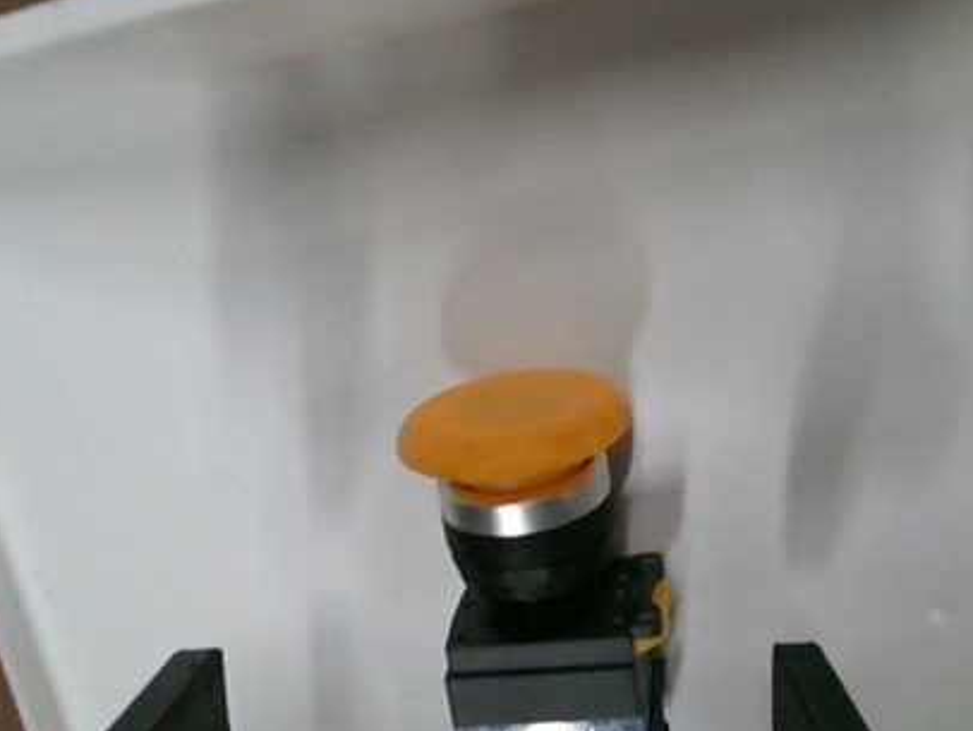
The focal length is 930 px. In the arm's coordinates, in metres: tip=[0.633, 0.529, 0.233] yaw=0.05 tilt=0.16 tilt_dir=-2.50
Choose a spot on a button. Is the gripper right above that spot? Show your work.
Button: at (516, 535)
Spot straight below the gripper: (499, 662)
Offset right in the image ~ 0.005 m
Offset up in the image ~ 0.029 m
Image right, in the arm's axes = (cos(yaw), sin(yaw)) = (cos(0.05), sin(0.05)) = (0.999, 0.050)
Image up, in the arm's axes = (-sin(yaw), cos(yaw)) = (-0.050, 0.999)
Move = offset right * image right + offset up * image up = 0.005 * (0.999, 0.050) + 0.029 * (-0.050, 0.999) = (0.004, 0.029) m
New position = tip + move = (0.633, 0.529) + (0.004, 0.029) = (0.637, 0.558) m
Distance to move = sqrt(0.004**2 + 0.029**2) = 0.029 m
Lined up (within 0.02 m)? 0.029 >= 0.02, so no
